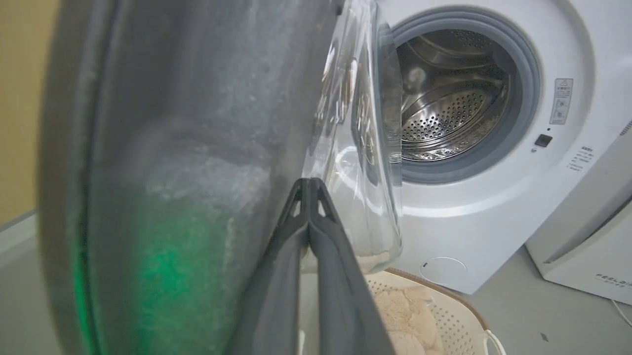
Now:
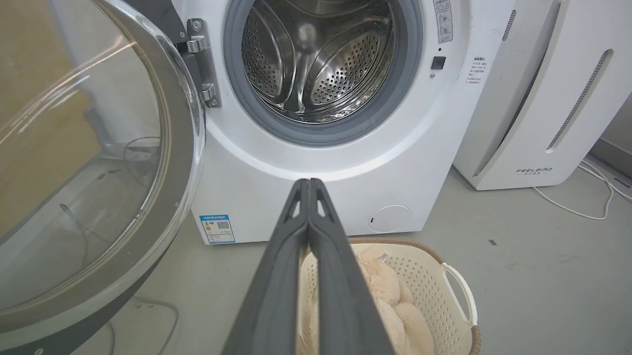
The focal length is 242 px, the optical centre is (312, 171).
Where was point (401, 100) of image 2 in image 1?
[494, 163]
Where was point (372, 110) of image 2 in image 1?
[462, 163]
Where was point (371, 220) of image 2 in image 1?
[424, 264]
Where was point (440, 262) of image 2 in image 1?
[484, 328]
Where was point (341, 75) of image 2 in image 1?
[436, 120]
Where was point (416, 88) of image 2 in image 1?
[513, 157]
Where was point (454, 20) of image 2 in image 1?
[571, 108]
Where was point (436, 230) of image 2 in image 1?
[486, 302]
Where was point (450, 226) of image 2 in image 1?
[502, 304]
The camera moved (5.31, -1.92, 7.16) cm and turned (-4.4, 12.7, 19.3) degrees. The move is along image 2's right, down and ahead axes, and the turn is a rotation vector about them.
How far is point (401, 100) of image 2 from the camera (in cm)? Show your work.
In image 1: (494, 163)
Lens distortion: small
Corrected for the turn = (494, 163) rotated by (4.4, -12.7, -19.3) degrees = (410, 102)
Shift in x = 410 - 401 = 9 px, too small to triangulate
Depth ≈ 46.7 cm
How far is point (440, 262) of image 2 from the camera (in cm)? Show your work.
In image 1: (484, 328)
Lens distortion: too large to triangulate
Depth ≈ 46.6 cm
